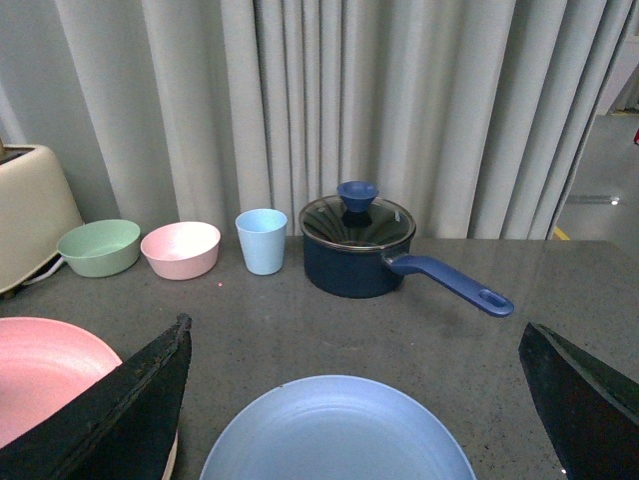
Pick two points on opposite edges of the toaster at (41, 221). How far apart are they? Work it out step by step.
True size ≈ 18.5 cm
Endpoints: (41, 146), (41, 267)
Apparent size = 267 − 146 = 121 px
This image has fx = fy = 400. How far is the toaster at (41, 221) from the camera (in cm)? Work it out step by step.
Distance from the camera = focal length × true size ÷ apparent size = 400 × 18.5 ÷ 121 = 61.2 cm
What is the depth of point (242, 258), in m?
0.663
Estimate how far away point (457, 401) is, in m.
0.419
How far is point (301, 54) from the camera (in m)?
0.562
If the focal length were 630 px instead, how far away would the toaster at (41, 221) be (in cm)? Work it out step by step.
Distance from the camera = focal length × true size ÷ apparent size = 630 × 18.5 ÷ 121 = 96.3 cm
